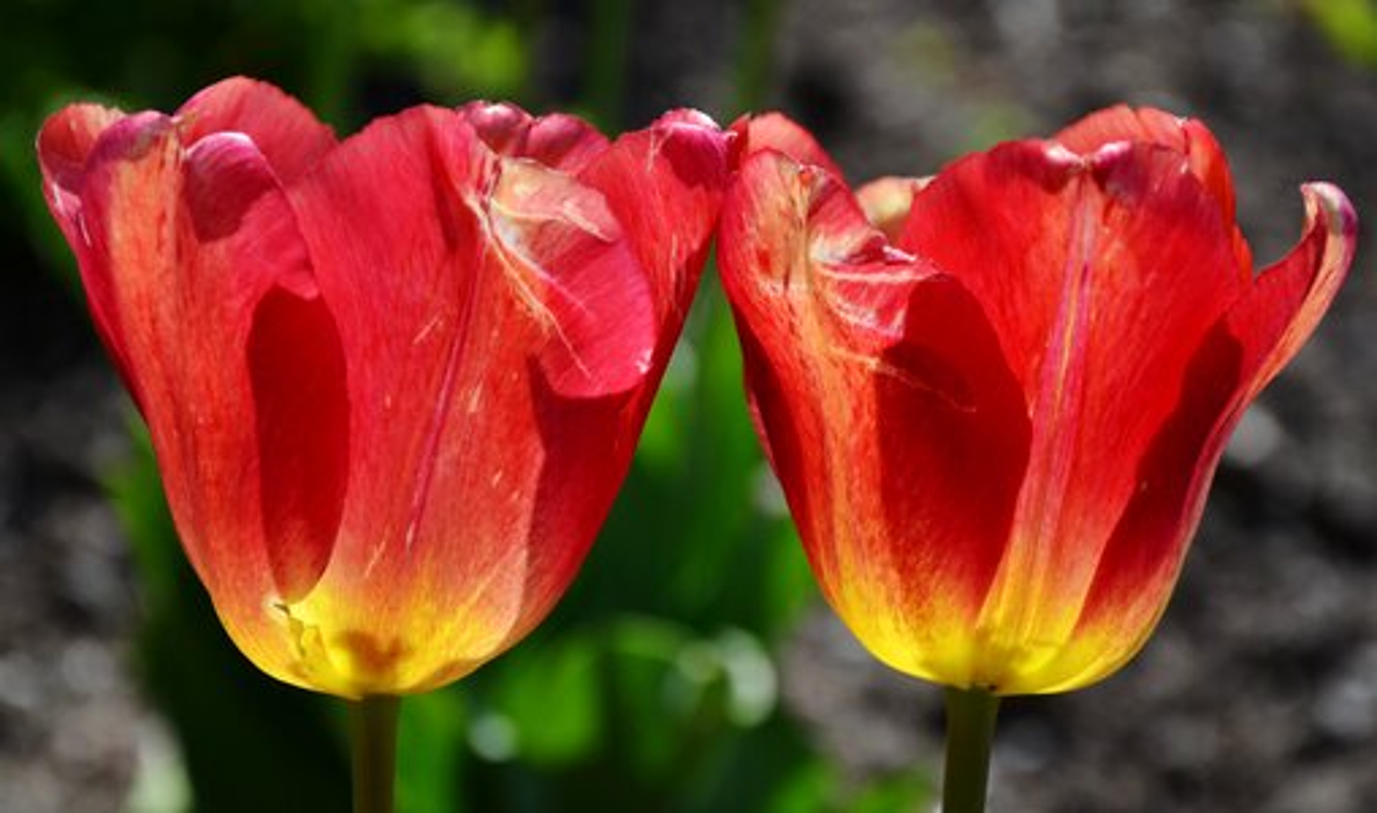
What's the camera depth reading for the tulip bloom at pixel column 386, row 356 (centimetres)? -> 41.0
What's the camera depth reading for the pink petal at pixel column 1080, row 337 (centimetres)? -> 41.2
Let me know the depth of the tulip petal at pixel column 459, row 391. Use centimetres. -> 40.9
Estimate the distance between the camera and the point at column 1120, row 126. Use centimetres. -> 43.5
